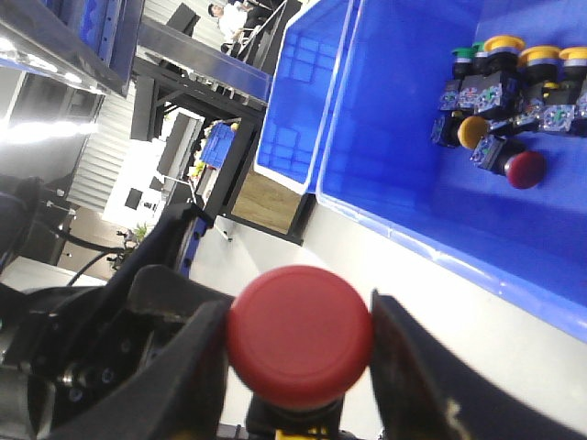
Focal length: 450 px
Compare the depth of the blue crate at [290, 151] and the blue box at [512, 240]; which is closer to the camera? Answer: The blue box.
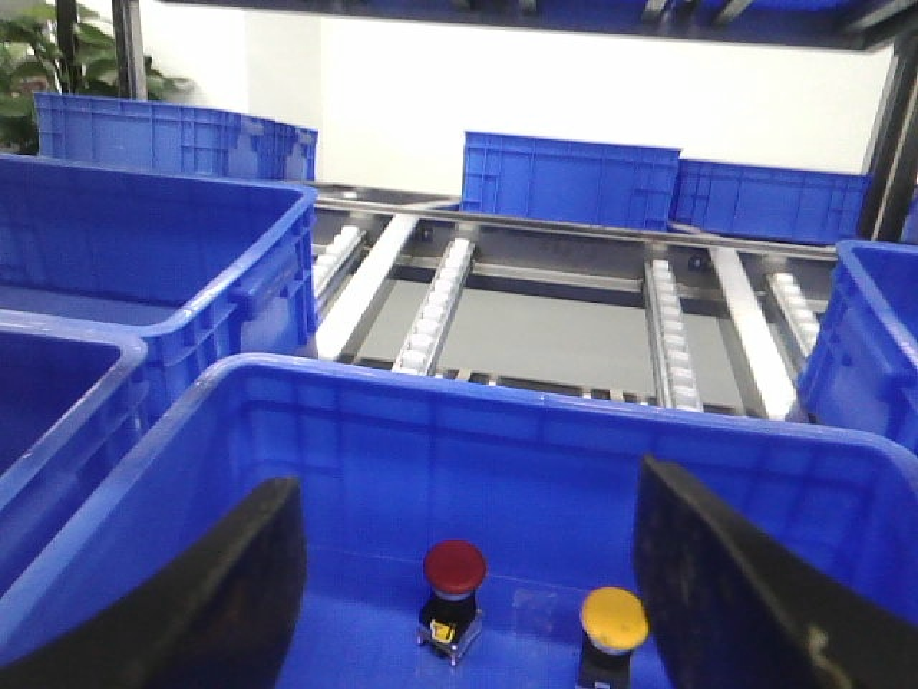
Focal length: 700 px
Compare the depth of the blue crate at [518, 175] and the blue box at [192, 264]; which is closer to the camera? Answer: The blue box.
